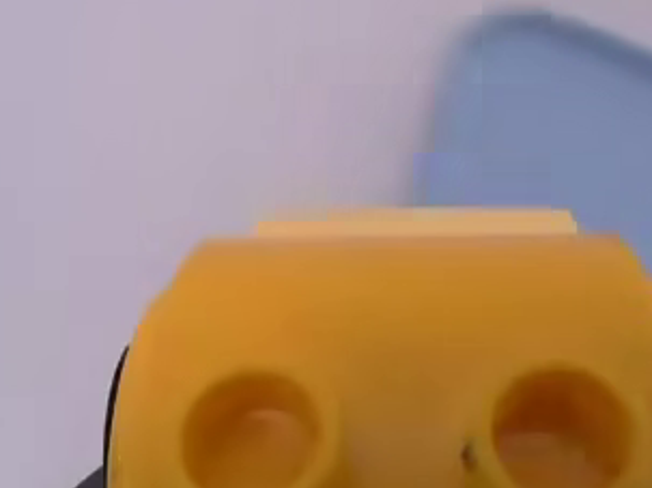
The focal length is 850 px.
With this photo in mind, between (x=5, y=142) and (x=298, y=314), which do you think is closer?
(x=298, y=314)

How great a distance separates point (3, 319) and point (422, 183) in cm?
12.7

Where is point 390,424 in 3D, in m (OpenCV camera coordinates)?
(0.005, 0.014, 0.066)

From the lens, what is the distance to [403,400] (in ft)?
0.218

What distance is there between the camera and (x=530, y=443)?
67 mm

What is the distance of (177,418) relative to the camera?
0.067 metres

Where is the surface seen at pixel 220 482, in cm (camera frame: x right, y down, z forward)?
(-0.8, 1.8, 6.7)

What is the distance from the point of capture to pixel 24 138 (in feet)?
0.835

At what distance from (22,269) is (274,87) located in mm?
96

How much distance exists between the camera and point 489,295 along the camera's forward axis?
0.231 ft

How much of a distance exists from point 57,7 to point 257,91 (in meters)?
0.068

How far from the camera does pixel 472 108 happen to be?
284 mm

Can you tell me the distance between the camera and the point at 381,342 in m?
0.069

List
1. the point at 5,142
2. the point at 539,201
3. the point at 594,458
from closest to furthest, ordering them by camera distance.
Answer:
1. the point at 594,458
2. the point at 5,142
3. the point at 539,201

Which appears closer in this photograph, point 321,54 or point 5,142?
point 5,142

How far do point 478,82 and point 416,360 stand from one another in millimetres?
235

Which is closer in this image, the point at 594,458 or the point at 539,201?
the point at 594,458

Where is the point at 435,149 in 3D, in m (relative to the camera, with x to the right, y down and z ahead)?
(0.036, -0.031, 0.275)

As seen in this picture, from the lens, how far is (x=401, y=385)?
0.067 meters

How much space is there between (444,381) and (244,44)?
23.2 centimetres

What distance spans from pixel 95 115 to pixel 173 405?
20.9 centimetres

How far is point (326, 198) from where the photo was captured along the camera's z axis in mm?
264

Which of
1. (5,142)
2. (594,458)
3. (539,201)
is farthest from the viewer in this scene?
(539,201)
